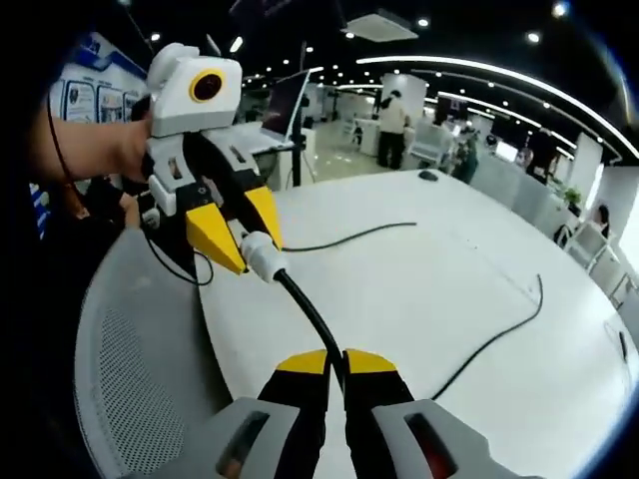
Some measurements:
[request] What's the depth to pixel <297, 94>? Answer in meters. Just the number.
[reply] 0.487
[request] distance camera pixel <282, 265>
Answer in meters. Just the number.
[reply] 0.112
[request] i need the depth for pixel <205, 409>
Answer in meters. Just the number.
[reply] 0.165
